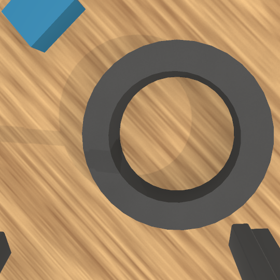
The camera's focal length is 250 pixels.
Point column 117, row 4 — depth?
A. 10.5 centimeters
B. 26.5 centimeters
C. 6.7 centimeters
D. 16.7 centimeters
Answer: D
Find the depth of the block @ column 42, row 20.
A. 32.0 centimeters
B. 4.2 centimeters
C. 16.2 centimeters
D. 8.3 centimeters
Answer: C
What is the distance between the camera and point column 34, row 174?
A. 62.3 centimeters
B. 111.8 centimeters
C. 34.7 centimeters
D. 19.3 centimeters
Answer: D
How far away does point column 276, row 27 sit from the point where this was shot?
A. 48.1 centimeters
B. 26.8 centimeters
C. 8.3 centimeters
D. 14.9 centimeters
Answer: D
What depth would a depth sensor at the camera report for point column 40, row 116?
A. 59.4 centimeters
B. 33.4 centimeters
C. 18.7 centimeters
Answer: C
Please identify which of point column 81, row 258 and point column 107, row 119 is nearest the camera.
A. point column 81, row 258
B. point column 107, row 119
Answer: B
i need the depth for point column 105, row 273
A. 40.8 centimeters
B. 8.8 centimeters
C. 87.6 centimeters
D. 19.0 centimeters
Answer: D
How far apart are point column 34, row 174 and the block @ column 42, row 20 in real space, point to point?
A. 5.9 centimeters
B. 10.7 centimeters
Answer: B
